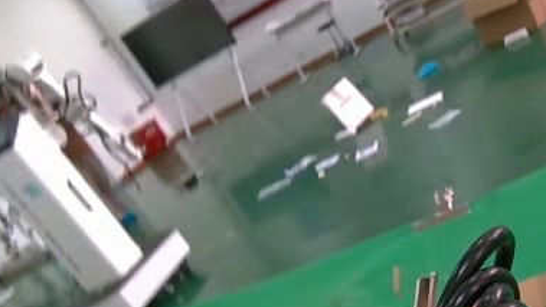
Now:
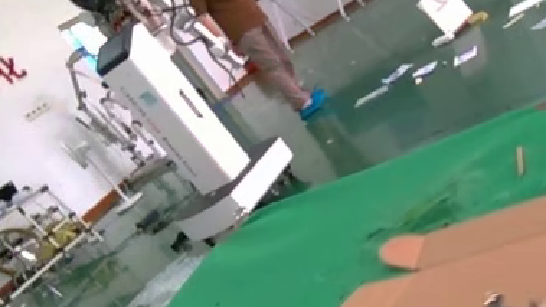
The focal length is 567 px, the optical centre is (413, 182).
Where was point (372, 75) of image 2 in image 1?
[276, 164]
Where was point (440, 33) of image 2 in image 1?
[342, 128]
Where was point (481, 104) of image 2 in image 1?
[382, 198]
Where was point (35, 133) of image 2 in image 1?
out of view
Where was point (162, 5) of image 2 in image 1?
[54, 95]
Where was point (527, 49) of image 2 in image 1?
[426, 145]
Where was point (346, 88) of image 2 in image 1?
[249, 177]
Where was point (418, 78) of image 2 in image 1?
[321, 171]
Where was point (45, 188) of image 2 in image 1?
out of view
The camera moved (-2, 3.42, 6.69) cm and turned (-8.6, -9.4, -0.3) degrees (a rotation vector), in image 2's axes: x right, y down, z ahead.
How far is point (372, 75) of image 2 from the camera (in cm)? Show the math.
Same point in image 1: (276, 164)
Lens distortion: small
With the camera's turn undone = (276, 164) rotated by (8.6, 9.4, 0.3) degrees = (371, 79)
Disparity in y = 79 - 75 = 4 px, too small to triangulate
Depth ≈ 446.7 cm
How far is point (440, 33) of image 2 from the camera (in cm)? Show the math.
Same point in image 1: (342, 128)
Lens distortion: small
With the camera's turn undone = (342, 128) rotated by (8.6, 9.4, 0.3) degrees = (435, 41)
Disparity in y = 41 - 33 = 8 px, too small to triangulate
Depth ≈ 445.6 cm
